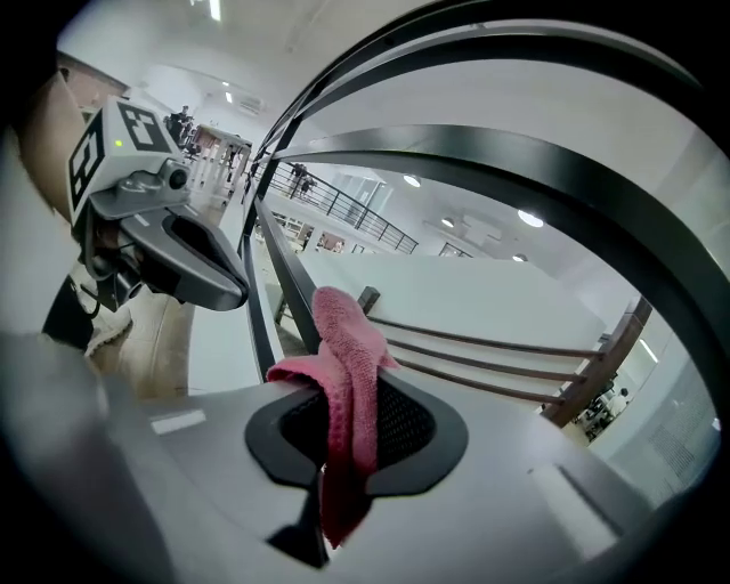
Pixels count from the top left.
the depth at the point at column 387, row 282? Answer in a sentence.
The z-distance from the camera to the point at column 387, row 282 is 5.8 ft.
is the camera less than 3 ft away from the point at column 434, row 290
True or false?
False
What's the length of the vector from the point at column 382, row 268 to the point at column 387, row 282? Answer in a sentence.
As the crow flies, the point at column 382, row 268 to the point at column 387, row 282 is 0.6 ft.
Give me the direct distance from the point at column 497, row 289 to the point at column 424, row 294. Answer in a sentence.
The point at column 497, row 289 and the point at column 424, row 294 are 1.9 ft apart.
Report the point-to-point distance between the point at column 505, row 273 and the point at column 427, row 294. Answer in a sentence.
The distance separating the point at column 505, row 273 and the point at column 427, row 294 is roughly 2.1 ft.
